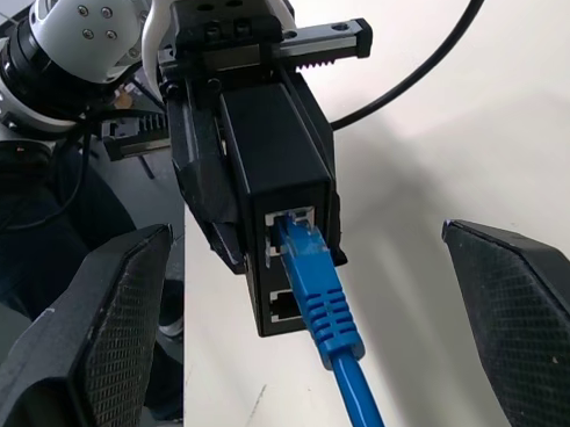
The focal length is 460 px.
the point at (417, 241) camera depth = 0.235 metres.
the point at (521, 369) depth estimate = 0.076 metres.
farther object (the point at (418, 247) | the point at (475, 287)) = The point at (418, 247).
